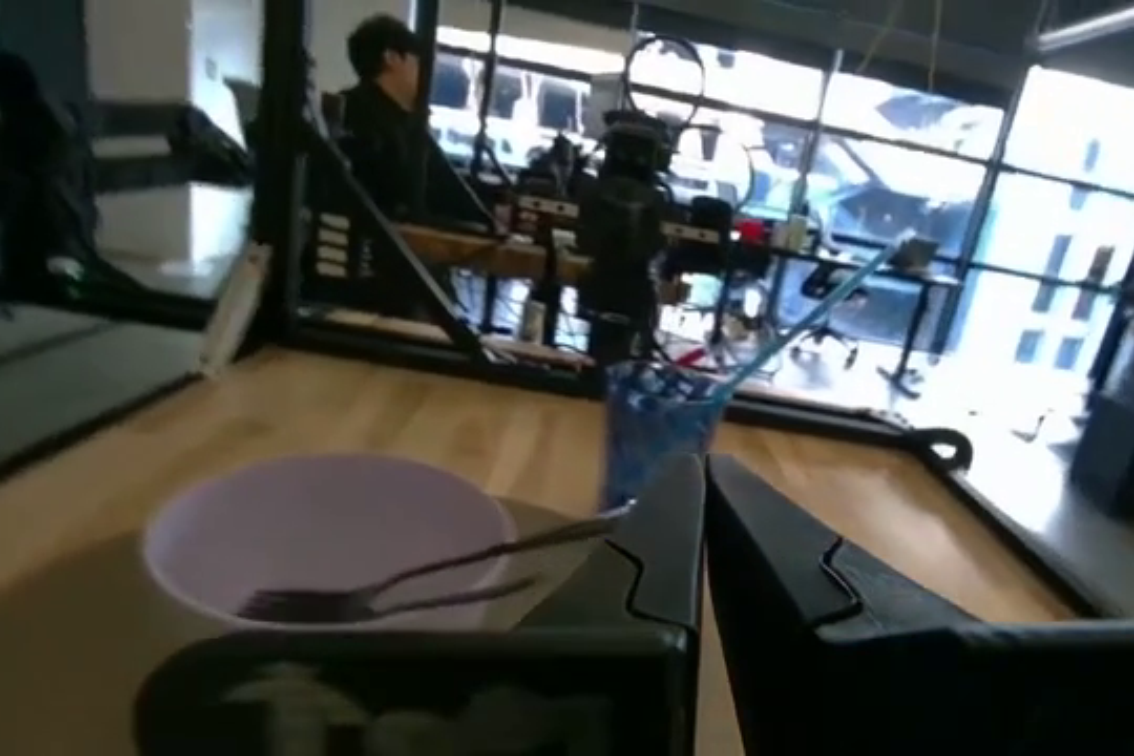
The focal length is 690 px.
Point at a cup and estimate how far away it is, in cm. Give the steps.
Location: (662, 406)
Endpoints: (605, 435), (710, 438)
Size in pixels = √((710 − 605)² + (438 − 435)²) = 105 px
Physical size ≈ 7.3 cm
Depth = focal length × physical size ÷ size in pixels = 690 × 7.3 ÷ 105 = 48.0 cm
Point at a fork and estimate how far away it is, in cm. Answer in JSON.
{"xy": [299, 607], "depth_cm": 30.5}
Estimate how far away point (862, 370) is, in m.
4.50
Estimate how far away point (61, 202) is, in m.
0.68
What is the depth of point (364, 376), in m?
0.69
